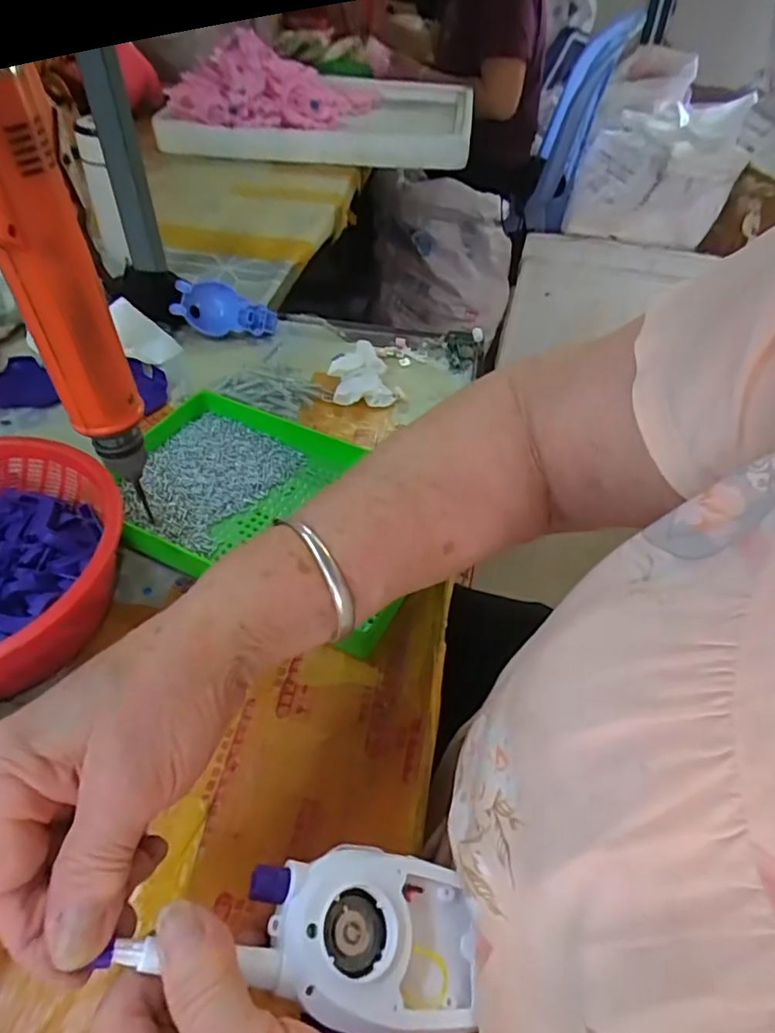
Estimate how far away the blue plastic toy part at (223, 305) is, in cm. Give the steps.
Edges: (170, 304), (276, 330)
True span ≈ 11.4 cm
Span in pixels = √((276 − 170)² + (330 − 304)²) = 109 px
Focal length ≈ 590 px
Depth = focal length × true span ÷ span in pixels = 590 × 11.4 ÷ 109 = 61.7 cm
